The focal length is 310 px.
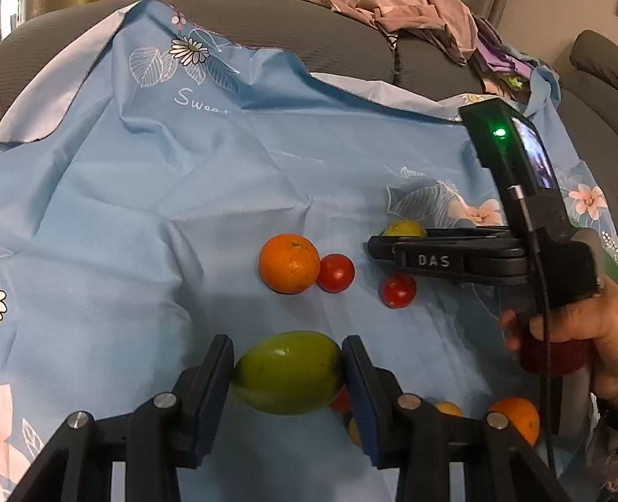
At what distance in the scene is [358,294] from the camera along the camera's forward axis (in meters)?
0.223

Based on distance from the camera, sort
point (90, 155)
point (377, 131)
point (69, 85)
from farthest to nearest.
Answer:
point (377, 131), point (69, 85), point (90, 155)

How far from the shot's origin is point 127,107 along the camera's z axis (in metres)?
0.299

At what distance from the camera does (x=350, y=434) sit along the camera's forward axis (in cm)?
14.3

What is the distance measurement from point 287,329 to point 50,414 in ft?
0.527

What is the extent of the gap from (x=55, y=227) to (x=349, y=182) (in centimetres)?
27.0

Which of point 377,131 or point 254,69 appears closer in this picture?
point 254,69

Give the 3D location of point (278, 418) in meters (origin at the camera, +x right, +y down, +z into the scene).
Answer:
(-0.016, 0.092, 0.148)

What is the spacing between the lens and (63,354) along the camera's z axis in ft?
0.425

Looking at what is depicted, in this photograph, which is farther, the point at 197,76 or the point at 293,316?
the point at 197,76

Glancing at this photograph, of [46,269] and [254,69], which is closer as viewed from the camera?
[46,269]

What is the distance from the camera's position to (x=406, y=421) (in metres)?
0.068

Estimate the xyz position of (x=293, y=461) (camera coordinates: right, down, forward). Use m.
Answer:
(-0.007, 0.110, 0.132)

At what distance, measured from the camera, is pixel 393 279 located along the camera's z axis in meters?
0.217

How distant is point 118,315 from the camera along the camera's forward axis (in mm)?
141

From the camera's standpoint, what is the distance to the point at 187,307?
0.158m

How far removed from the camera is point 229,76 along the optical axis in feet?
1.218

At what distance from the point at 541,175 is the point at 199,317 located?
210 mm

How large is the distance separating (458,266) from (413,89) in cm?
53.5

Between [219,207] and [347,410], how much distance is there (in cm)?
16.0

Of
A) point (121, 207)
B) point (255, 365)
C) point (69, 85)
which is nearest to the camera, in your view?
point (255, 365)

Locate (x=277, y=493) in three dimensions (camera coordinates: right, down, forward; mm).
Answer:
(-14, 122, 117)

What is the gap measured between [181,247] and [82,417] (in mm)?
139
